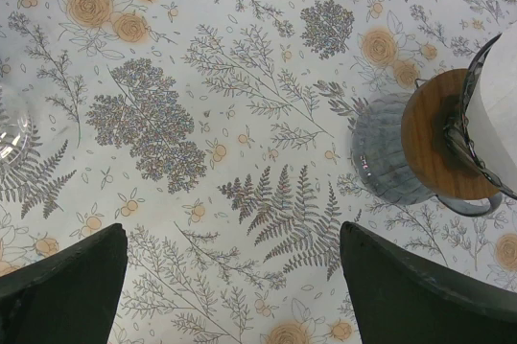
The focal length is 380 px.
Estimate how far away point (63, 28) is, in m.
0.339
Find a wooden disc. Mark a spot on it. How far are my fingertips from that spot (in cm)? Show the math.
Where the fingertips would meet: at (231, 234), depth ≈ 14.9 cm
Wooden disc: at (439, 171), depth ≈ 27.4 cm
Forward = object depth - fingertip depth = 27.4 - 14.9 = 12.5 cm
Right of the fingertips ≈ 15.2 cm
Down from the fingertips ≈ -3.0 cm
Straight-line distance = √(forward² + right² + down²) = √(12.5² + 15.2² + (-3.0)²) = 19.9 cm
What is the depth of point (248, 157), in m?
0.361
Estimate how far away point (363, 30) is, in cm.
38.8
